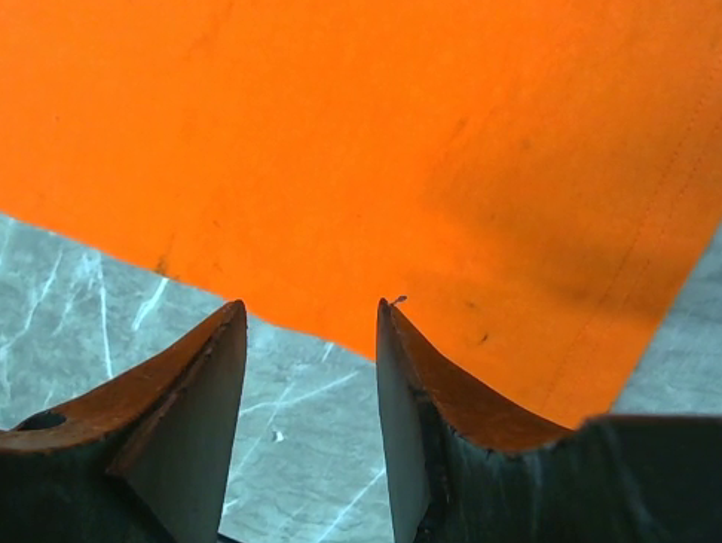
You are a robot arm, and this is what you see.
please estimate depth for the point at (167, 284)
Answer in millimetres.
255
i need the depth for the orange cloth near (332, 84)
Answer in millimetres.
204
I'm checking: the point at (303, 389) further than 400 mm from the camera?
Nope
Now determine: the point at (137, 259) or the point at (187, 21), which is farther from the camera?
point at (137, 259)
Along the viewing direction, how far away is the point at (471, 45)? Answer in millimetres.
188
